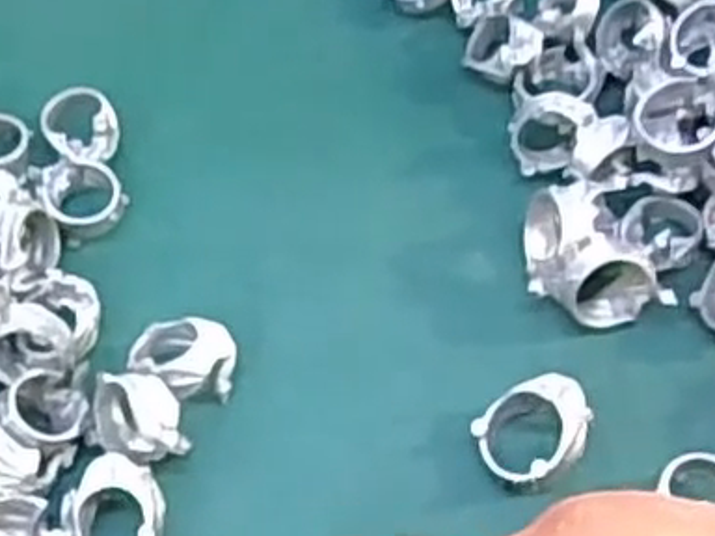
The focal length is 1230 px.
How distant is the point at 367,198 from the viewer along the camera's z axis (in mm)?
394

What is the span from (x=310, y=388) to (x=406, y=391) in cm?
2.8

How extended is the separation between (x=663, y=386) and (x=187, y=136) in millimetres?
175

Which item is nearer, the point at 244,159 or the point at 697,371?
the point at 697,371

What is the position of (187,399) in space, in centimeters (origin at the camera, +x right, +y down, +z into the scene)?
(-4.9, 3.7, 35.1)

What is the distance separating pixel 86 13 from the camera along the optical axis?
0.451 meters

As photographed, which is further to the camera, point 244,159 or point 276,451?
point 244,159

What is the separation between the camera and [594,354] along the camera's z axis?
1.173 feet

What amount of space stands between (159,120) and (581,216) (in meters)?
0.150

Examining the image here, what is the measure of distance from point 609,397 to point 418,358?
0.056 metres

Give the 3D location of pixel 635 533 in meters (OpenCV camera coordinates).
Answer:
(0.047, 0.045, 0.208)

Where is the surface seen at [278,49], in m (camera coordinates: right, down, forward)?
(-0.028, -0.077, 0.432)

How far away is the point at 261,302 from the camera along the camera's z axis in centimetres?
37.4

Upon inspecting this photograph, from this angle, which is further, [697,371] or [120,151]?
[120,151]

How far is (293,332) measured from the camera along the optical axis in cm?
36.7

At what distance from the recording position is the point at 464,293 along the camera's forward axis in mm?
370

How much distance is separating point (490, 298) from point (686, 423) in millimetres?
67

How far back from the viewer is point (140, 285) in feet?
1.240

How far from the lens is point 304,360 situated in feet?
1.184

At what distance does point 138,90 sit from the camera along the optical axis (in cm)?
42.5
